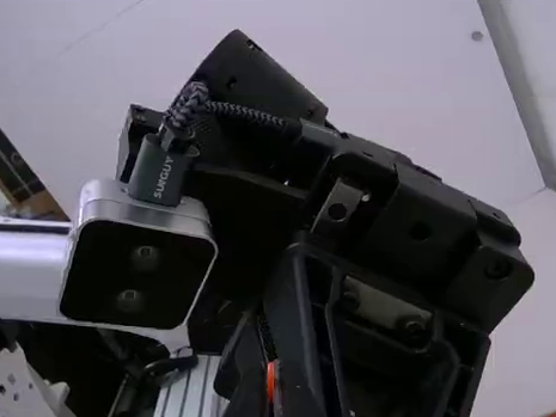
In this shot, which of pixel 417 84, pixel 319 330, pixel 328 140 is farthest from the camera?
pixel 417 84

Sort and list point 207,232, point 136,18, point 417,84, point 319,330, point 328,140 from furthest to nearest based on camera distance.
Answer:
point 417,84 > point 136,18 > point 328,140 > point 207,232 > point 319,330

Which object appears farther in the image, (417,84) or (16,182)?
(16,182)

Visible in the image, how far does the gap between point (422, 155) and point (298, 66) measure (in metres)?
0.266

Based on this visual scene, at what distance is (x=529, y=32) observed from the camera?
2.318 feet

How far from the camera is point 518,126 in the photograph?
815 millimetres

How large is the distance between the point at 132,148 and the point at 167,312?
0.054 meters

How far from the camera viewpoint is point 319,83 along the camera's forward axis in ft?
2.528

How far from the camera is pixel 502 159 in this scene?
833 mm

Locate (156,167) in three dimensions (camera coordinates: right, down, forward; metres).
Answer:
(-0.035, -0.012, 0.136)

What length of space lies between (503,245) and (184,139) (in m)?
0.098

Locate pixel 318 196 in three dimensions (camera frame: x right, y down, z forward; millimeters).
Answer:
(13, -4, 151)

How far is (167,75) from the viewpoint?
753 mm

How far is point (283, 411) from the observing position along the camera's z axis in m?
0.071

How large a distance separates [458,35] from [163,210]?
29.57 inches

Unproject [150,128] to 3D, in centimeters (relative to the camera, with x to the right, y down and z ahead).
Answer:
(-4.2, -2.6, 15.4)

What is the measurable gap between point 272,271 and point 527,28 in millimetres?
724

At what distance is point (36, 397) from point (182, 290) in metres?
0.308

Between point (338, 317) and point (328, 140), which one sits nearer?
point (338, 317)

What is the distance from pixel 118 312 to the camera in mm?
147

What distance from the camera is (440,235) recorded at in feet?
0.460

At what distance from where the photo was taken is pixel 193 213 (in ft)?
0.480

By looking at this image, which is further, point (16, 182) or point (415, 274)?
point (16, 182)
